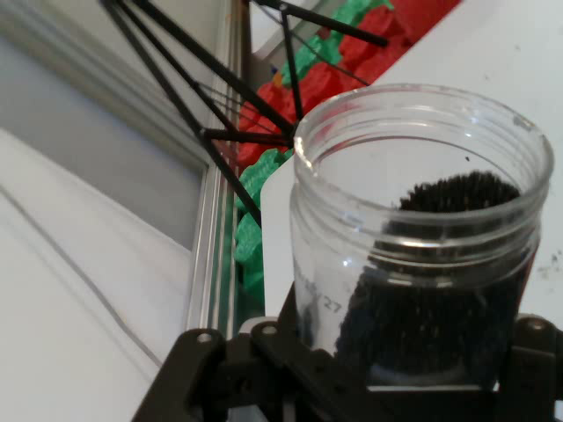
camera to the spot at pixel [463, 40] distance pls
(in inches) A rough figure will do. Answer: Relative to the camera, the spot at pixel [463, 40] sits at a depth of 26 inches.
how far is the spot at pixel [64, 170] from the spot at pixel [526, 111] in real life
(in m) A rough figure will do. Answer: Measured point to point, the spot at pixel [526, 111] and the spot at pixel [64, 170] are 0.68 meters apart.
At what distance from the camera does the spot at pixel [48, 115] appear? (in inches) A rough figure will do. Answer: Relative to the camera, the spot at pixel [48, 115] sits at a depth of 36 inches.
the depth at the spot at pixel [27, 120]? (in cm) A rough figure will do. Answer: From the lens, the spot at pixel [27, 120] is about 86 centimeters away.
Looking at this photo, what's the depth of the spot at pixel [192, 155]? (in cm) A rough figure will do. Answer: Looking through the camera, the spot at pixel [192, 155] is about 116 centimeters away.
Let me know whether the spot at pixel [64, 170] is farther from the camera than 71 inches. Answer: No
